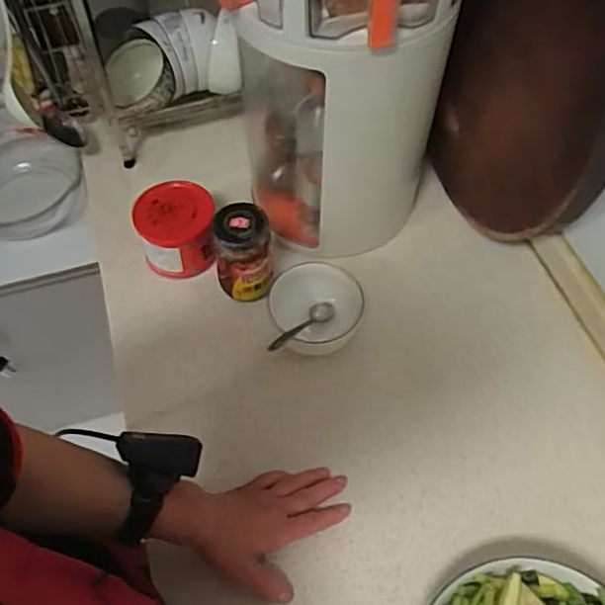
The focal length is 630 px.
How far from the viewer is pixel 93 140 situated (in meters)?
0.850

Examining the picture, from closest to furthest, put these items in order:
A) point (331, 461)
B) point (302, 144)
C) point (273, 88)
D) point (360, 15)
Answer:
point (360, 15)
point (331, 461)
point (302, 144)
point (273, 88)

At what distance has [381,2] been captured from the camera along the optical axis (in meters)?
0.519

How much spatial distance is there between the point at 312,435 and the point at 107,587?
1.207 ft

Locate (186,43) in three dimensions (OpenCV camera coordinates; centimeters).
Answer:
(-14.1, -31.4, 76.4)

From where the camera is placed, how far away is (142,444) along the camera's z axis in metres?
0.522

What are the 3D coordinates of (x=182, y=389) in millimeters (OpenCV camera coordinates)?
(-135, 99, 711)

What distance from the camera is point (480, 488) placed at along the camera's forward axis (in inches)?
26.29

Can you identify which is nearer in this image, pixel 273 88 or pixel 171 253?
pixel 171 253

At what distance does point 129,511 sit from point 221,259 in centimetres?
28.6

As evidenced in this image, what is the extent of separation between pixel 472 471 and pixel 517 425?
0.077 m

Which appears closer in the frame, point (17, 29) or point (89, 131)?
point (17, 29)

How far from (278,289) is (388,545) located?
0.305m

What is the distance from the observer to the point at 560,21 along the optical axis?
58.6 centimetres

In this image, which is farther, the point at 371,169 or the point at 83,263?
the point at 83,263

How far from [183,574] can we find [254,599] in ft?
0.237

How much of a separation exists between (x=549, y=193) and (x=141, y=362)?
508 millimetres

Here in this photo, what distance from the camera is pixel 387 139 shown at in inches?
26.68

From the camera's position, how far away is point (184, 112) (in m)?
0.847

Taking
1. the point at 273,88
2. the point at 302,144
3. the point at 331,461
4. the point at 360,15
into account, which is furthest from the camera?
the point at 273,88

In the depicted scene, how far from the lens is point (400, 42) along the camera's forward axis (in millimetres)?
560

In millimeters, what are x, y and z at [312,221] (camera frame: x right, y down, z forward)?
(13, -102, 800)

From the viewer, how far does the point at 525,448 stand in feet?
2.258
